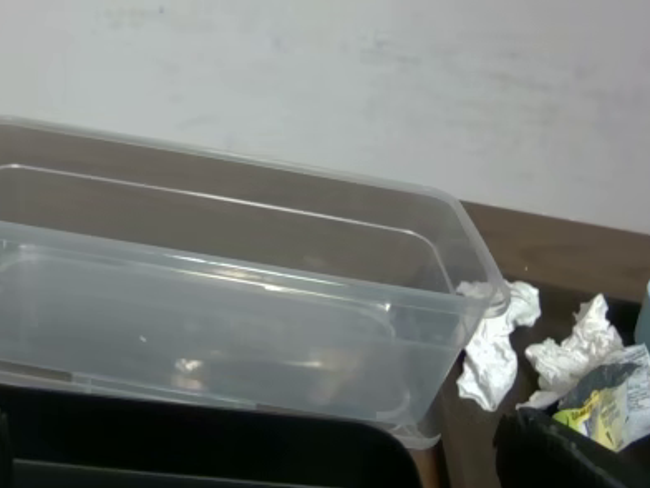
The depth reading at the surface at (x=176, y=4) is 518 millimeters.
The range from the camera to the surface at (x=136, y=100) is 561 millimeters.
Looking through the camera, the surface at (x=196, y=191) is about 366 millimeters away.
